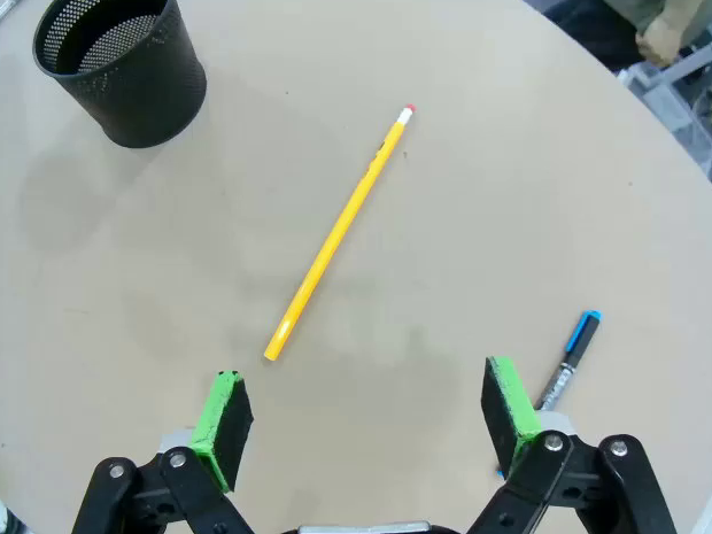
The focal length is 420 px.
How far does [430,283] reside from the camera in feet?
0.844

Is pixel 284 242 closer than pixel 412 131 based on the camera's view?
Yes

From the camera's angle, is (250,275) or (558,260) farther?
(558,260)

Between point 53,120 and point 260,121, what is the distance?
16.0cm

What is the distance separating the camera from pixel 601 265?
0.277 m

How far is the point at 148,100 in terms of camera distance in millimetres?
199

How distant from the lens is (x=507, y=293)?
26.4cm

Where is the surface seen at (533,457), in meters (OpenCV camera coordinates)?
(0.040, 0.043, 0.082)

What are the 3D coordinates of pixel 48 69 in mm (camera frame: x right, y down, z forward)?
(-153, -100, 151)

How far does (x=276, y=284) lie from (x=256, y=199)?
0.054m

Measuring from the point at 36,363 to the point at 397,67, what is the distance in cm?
32.3

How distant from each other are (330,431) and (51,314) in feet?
0.648

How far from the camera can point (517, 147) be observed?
0.910 feet

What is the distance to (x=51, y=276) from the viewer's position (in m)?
0.224

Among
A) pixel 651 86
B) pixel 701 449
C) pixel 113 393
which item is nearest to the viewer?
pixel 113 393

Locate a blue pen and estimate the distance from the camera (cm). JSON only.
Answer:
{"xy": [570, 358], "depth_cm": 25.6}

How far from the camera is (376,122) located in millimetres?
265

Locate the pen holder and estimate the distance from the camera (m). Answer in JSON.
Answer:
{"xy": [122, 67], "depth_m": 0.159}

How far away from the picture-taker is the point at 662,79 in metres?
1.194

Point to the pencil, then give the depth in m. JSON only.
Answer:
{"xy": [340, 234], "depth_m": 0.246}
